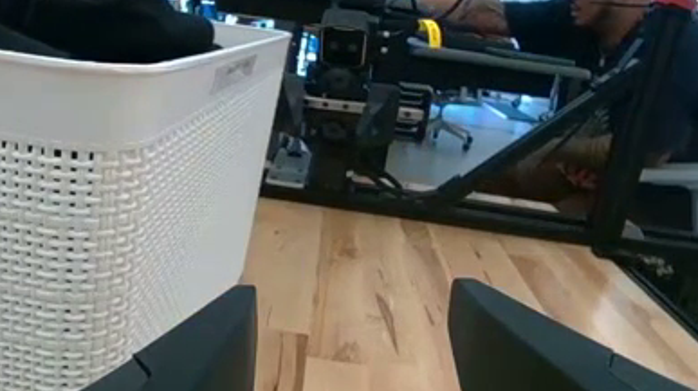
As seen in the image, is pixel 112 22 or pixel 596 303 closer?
pixel 112 22

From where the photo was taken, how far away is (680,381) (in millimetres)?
472

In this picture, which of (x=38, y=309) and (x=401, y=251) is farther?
(x=401, y=251)

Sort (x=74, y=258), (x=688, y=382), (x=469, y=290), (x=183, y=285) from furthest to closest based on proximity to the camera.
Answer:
(x=688, y=382) > (x=183, y=285) > (x=74, y=258) > (x=469, y=290)

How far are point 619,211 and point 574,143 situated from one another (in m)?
0.125

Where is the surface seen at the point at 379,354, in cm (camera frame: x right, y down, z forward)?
(2.2, 11.8, 43.5)

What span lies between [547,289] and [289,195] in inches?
12.43

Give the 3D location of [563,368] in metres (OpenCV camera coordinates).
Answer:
(0.026, 0.021, 0.072)

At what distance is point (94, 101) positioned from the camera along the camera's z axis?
0.566 feet

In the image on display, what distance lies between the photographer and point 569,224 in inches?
32.04

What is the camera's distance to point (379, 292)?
0.528m

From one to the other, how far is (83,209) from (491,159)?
69.3 cm

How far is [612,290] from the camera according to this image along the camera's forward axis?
61.6 centimetres

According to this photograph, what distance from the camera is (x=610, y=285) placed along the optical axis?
63.1 centimetres

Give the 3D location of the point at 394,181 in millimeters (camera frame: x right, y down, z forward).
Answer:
(59, -19, 796)

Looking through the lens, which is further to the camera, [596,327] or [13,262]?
[596,327]

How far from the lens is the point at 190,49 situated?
1.079ft

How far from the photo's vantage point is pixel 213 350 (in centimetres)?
7.2

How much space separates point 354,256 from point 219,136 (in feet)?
1.087

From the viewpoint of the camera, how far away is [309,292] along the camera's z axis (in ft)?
1.658

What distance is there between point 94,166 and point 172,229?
2.52 inches

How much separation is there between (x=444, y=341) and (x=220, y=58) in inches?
12.22

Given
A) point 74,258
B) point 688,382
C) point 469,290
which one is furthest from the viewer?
point 688,382
